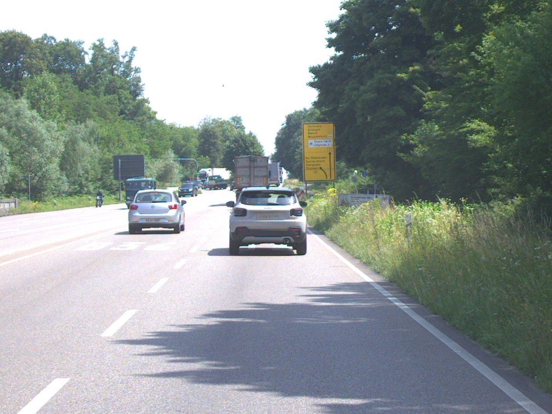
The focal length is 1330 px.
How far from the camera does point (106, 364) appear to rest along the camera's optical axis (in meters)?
11.7

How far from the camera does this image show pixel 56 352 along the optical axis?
12596 mm

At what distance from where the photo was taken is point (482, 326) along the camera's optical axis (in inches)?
522

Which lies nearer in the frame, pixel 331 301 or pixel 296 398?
pixel 296 398

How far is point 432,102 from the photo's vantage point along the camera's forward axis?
77297 millimetres

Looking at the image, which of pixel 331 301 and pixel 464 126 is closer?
pixel 331 301

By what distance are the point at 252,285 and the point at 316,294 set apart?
197 cm

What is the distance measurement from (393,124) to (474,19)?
28.9 metres

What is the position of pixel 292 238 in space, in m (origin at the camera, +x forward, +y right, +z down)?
(28.99, 0.36, 0.70)

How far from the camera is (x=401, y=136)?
77.0 metres

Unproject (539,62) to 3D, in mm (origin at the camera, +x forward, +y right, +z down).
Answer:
(38430, 7612, -4144)

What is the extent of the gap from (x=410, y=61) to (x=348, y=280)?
5726 centimetres

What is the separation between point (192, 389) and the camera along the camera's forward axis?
33.7 feet

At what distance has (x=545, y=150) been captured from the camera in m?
42.3

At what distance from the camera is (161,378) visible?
35.7ft

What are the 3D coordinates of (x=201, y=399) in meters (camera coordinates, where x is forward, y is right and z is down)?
(9.77, -0.55, 1.40)

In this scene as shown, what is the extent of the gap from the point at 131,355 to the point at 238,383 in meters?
2.11

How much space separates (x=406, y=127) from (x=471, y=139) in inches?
549

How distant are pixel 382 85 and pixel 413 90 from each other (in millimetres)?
1864

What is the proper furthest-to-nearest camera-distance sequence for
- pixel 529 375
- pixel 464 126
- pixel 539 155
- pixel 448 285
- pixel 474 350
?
1. pixel 464 126
2. pixel 539 155
3. pixel 448 285
4. pixel 474 350
5. pixel 529 375

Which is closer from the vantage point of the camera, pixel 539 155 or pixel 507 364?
pixel 507 364

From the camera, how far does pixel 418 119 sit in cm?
7796

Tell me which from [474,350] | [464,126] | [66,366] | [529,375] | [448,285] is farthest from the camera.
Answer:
[464,126]
